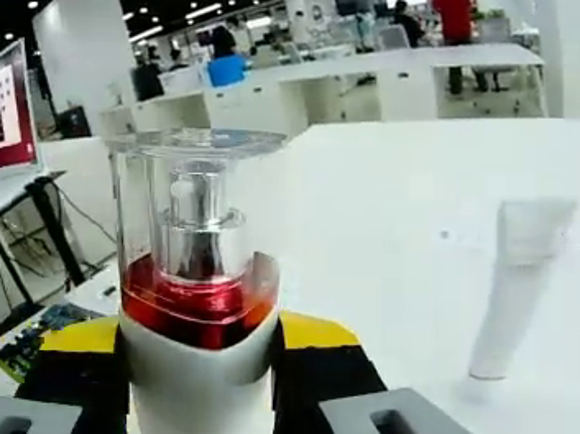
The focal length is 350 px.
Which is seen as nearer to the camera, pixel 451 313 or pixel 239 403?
pixel 239 403

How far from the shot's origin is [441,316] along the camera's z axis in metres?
0.35

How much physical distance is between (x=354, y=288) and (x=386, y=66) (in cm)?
213.9

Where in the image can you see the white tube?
(520,280)

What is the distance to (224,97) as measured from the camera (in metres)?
2.78

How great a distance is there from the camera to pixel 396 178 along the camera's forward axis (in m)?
0.68

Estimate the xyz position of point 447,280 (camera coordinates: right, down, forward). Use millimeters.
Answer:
(200, 82, 400)

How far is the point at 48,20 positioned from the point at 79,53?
79.2cm

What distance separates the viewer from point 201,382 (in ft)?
0.28

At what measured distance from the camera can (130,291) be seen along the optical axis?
3.32 inches

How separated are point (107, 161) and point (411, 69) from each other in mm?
2007

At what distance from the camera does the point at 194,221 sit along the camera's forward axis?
74mm

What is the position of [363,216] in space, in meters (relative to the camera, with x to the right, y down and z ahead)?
(0.125, 0.001, 0.577)

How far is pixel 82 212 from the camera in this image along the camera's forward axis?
1778 mm

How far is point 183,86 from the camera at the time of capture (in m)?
3.17

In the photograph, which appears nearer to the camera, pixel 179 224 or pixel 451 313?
pixel 179 224

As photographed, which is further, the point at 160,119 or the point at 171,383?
the point at 160,119

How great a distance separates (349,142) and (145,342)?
0.90 m
